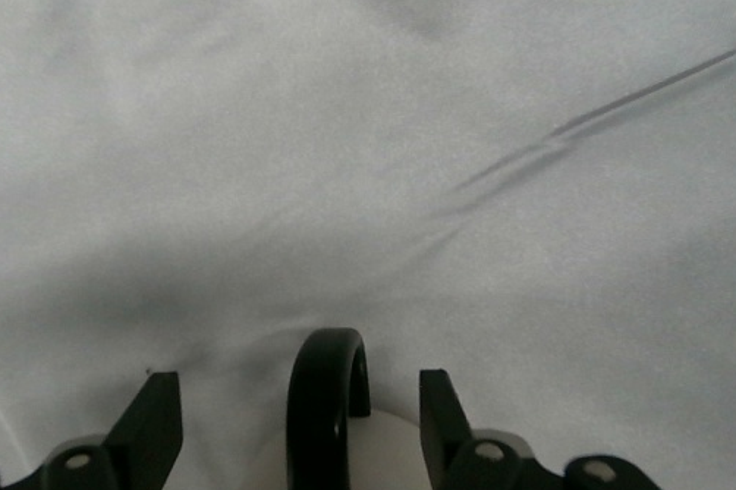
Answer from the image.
the handle at <327, 410> sideways distance from gripper (cm; count right as positive) = +0.8
